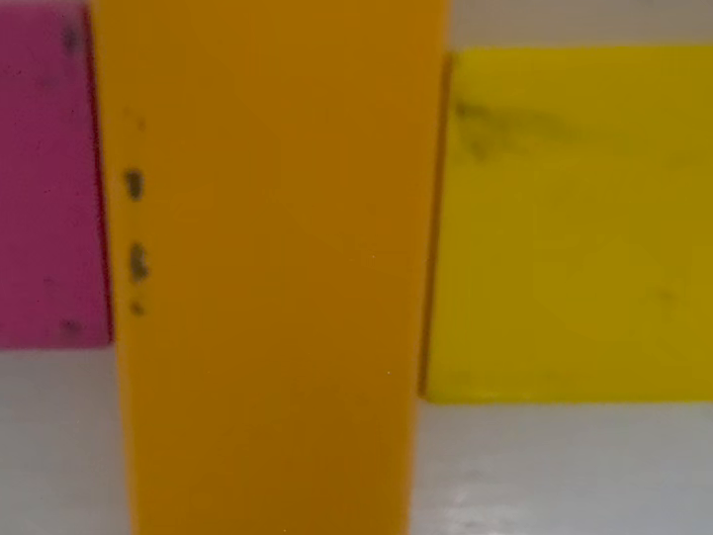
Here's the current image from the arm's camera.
### From the camera, how far is the amber block seen at (265,204), in cm?
5.9

### What distance separates pixel (452,371) from the amber block seen at (265,204), in cm?
2.4

### does pixel (302,108) sit further than 10 centimeters away from the lens
Return a boolean.
false

### I want to know how far pixel (348,337) is from the camera. (Unit: cm)
6.3

